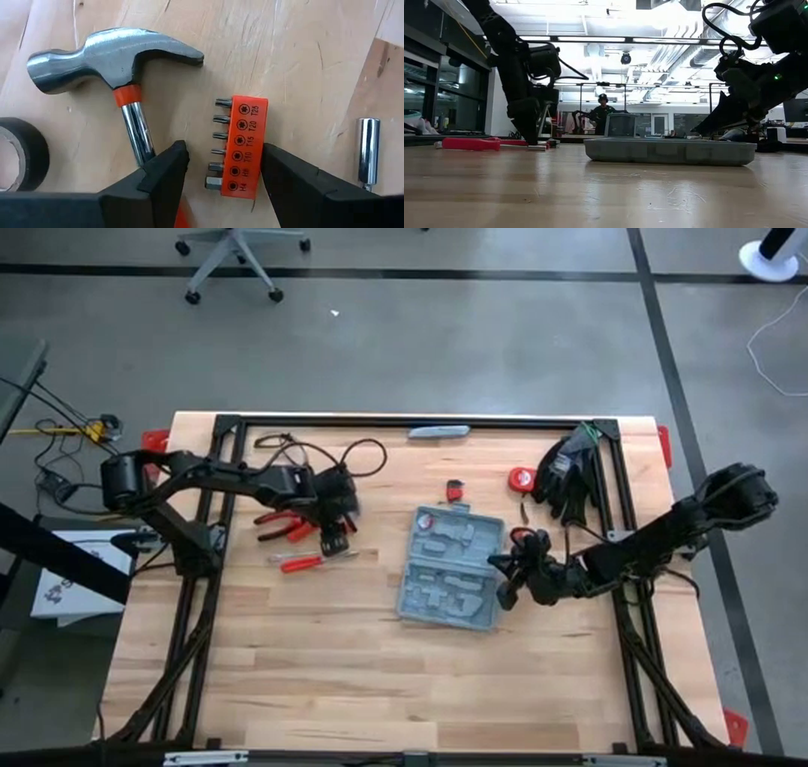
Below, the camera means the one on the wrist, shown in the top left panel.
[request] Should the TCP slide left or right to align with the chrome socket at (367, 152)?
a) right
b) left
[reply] a) right
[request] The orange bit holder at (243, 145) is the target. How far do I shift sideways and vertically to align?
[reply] 0.8 centimeters right, 1.1 centimeters up
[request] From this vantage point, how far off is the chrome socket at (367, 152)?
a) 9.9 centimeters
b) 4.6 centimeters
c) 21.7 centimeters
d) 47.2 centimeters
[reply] a) 9.9 centimeters
